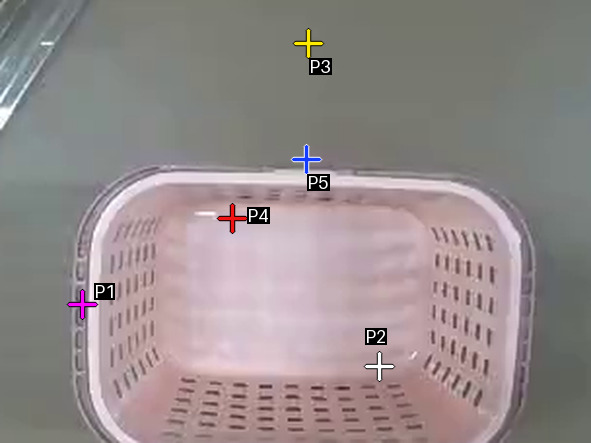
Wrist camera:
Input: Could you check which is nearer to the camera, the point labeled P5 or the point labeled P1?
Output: The point labeled P1.
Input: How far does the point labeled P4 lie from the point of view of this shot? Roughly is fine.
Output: Approx. 65 centimetres.
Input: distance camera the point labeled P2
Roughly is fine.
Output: Approx. 67 centimetres.
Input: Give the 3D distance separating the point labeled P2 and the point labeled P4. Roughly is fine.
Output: Approx. 18 centimetres.
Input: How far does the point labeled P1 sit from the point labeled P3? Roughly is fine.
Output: Approx. 31 centimetres.
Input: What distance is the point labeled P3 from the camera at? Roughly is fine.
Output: Approx. 66 centimetres.
